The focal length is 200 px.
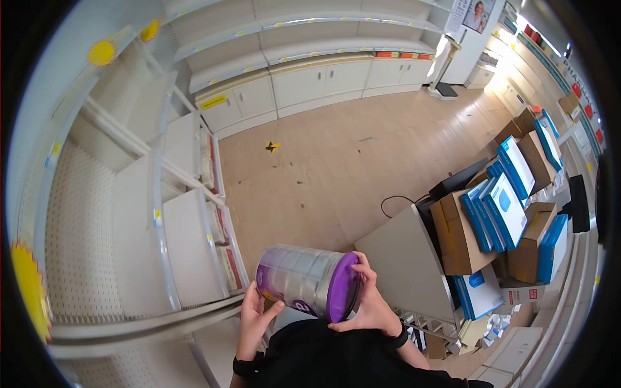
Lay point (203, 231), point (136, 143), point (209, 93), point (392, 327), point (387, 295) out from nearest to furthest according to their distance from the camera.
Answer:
point (392, 327) < point (136, 143) < point (203, 231) < point (387, 295) < point (209, 93)

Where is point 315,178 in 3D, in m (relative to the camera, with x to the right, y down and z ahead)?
(0.058, -0.157, 1.550)

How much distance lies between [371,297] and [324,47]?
1.67m

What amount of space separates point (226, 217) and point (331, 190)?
797mm

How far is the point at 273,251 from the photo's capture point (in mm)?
374

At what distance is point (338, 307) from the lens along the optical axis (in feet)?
0.93

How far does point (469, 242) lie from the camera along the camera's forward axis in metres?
0.40

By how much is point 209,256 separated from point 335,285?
770mm

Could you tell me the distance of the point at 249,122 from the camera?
1.66 metres

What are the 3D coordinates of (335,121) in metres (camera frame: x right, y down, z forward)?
(0.266, -0.754, 1.814)

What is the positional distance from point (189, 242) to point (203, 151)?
68.5cm

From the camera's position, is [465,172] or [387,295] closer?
[465,172]

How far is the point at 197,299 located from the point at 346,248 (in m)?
1.02

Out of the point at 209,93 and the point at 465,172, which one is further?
the point at 209,93

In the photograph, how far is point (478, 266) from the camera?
1.220ft

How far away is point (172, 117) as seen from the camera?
1.11 m

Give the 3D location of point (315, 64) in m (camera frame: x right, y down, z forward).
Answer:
(0.062, -1.117, 1.375)

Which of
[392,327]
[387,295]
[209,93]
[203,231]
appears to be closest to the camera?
[392,327]

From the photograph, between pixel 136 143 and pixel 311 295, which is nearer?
pixel 311 295

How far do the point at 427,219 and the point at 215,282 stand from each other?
91.5 cm

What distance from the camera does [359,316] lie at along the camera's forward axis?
276 millimetres

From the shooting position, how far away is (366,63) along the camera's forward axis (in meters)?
1.43

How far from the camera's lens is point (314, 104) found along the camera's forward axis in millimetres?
1802
